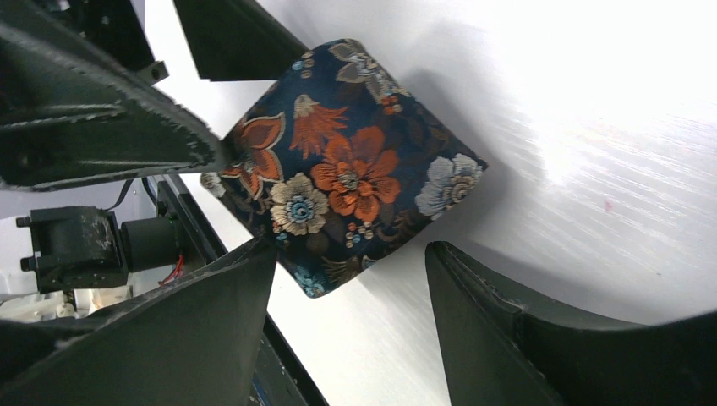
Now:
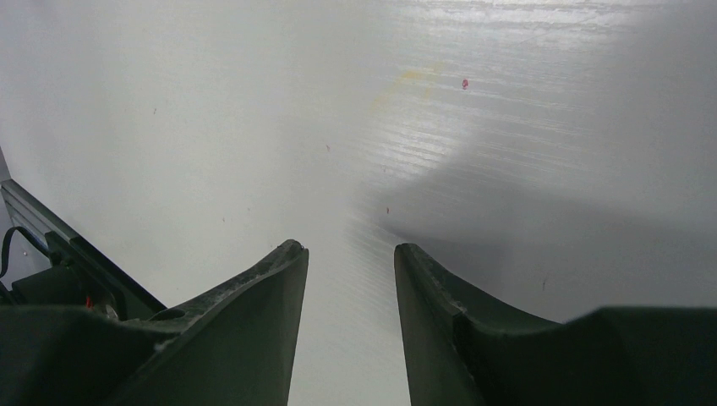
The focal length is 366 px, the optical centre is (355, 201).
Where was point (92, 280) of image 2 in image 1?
[189, 242]
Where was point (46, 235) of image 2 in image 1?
[158, 183]
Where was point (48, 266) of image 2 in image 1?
[153, 213]
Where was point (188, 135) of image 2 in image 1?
hidden
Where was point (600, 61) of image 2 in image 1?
out of view
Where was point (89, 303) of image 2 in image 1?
[180, 261]
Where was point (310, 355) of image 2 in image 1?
out of view
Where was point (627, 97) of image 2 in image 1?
out of view
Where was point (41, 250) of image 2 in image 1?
[150, 196]
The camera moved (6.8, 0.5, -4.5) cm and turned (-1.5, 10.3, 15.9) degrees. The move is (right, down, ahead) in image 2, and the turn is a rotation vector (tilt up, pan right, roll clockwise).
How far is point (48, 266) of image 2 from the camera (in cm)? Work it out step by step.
Same point in image 1: (153, 213)
Lens distortion: small
Corrected for the turn = (153, 213) rotated by (1.5, -10.3, -15.9) degrees = (70, 276)
Parallax in x = 70 - 48 = 22 px
Pixels from centre = 70 - 355 = -285 px
Depth = (focal length * move right - pixels from centre * move ahead) / parallax = (366 * 6.8 - (-285) * (-4.5)) / 22 = (2488.8 - 1282.5) / 22 = 1206.3 / 22 = 54.8 cm
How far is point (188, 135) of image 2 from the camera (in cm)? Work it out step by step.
Same point in image 1: hidden, so can't triangulate
Depth ~ 23.4 cm
